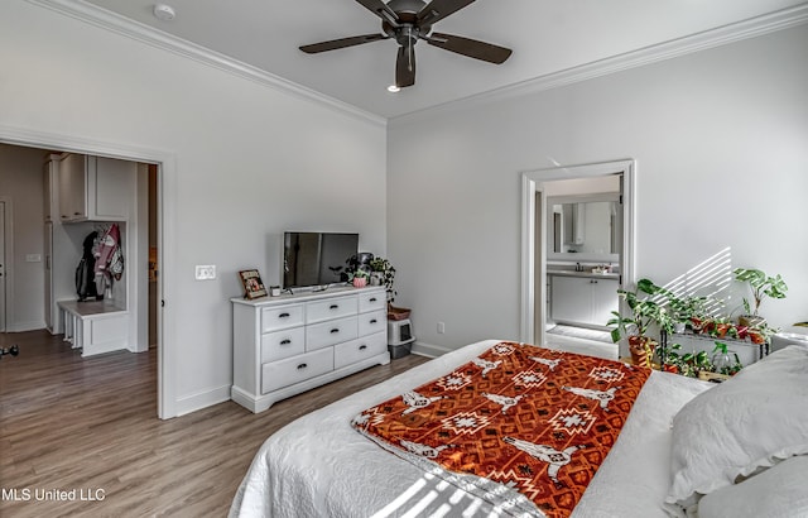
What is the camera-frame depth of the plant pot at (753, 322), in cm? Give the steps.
Edge pixels: (737, 320), (766, 322)
Actual size across the line of sight ~ 20.0 cm
Size in pixels = sqrt((766 - 737)**2 + (322 - 320)**2) = 29 px
Focal length ~ 390 px
Depth = focal length * actual size / size in pixels = 390 * 20.0 / 29 = 269.0 cm
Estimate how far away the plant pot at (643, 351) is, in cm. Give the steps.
Edge pixels: (641, 335), (641, 367)
Actual size across the line of sight ~ 24.6 cm
Size in pixels = 367 - 335 = 32 px
Depth = focal length * actual size / size in pixels = 390 * 24.6 / 32 = 299.8 cm
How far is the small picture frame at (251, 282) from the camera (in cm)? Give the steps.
Edge pixels: (249, 269), (256, 298)
Actual size across the line of sight ~ 26.7 cm
Size in pixels = sqrt((256 - 249)**2 + (298 - 269)**2) = 30 px
Depth = focal length * actual size / size in pixels = 390 * 26.7 / 30 = 347.1 cm
